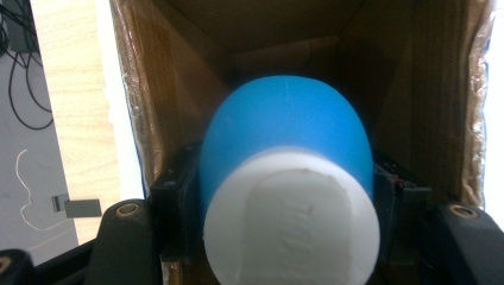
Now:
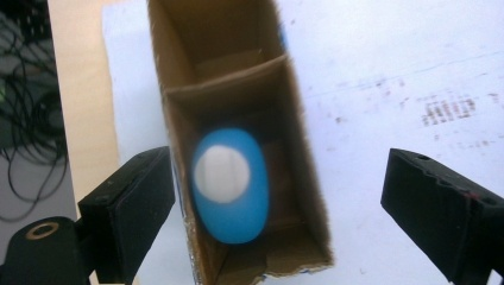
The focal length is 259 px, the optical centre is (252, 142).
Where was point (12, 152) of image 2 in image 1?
[27, 57]
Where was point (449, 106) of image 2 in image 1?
out of view
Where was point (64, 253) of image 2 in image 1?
on the gripper
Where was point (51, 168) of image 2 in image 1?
hidden
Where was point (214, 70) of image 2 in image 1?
out of view
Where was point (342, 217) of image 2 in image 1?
hidden
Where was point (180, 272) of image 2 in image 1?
hidden
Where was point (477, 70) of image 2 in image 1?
out of view
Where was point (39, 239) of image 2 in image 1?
on the gripper
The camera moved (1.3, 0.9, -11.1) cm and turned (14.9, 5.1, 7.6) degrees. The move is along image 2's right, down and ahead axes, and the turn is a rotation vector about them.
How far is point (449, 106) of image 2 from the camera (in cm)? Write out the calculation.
Match in image 1: out of view, so can't triangulate
Depth by eye ≈ 34.4 cm
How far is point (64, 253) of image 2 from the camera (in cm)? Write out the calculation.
Match in image 1: it moves with the camera, so can't triangulate
Depth by eye ≈ 5.3 cm
